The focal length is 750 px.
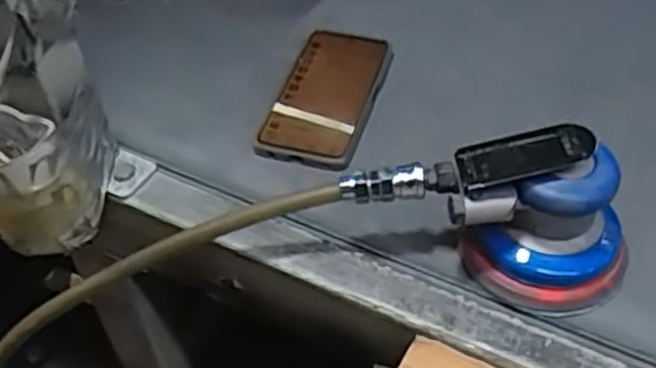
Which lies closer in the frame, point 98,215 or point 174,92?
point 98,215

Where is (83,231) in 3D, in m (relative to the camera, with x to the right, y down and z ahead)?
(-0.178, 0.037, 0.569)

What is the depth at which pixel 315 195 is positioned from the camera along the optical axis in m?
0.50

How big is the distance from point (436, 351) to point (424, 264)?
0.07 metres

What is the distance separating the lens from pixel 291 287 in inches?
20.89

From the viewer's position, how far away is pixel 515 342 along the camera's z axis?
47.2cm

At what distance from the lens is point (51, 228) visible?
1.858ft

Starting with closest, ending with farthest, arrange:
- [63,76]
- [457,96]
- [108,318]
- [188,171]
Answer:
[63,76] < [188,171] < [457,96] < [108,318]

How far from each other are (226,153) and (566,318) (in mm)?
292

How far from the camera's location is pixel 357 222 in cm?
55.0

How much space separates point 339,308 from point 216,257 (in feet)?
0.34

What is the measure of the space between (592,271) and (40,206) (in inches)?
15.10

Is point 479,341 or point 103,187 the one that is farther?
point 103,187

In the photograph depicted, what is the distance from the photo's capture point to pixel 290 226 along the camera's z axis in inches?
21.45

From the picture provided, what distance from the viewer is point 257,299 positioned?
56.8 centimetres

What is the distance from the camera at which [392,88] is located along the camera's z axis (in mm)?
672

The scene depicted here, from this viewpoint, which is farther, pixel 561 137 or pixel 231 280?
pixel 231 280

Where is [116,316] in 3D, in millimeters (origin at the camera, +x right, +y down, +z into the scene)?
(-196, 125, 712)

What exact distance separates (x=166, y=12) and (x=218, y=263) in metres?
0.34

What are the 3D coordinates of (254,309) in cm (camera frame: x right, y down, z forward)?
(-5.6, 9.7, 57.9)

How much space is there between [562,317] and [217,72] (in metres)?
0.38

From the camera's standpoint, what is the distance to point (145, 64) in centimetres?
72.4

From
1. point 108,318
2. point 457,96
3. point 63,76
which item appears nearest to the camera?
point 63,76
